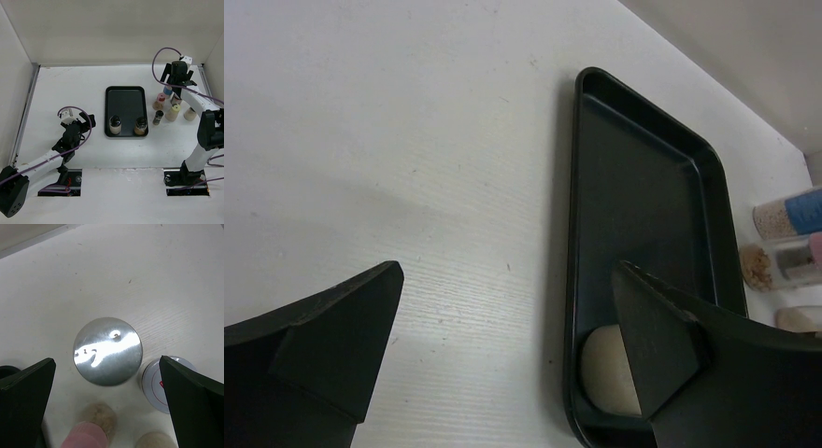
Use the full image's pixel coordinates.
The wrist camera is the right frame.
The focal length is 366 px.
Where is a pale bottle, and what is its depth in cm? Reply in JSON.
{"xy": [607, 369], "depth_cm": 25.1}
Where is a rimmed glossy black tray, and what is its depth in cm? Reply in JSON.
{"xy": [645, 186], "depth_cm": 38.9}
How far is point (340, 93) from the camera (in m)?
0.235
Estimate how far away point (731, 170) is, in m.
0.524
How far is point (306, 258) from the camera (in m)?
0.195
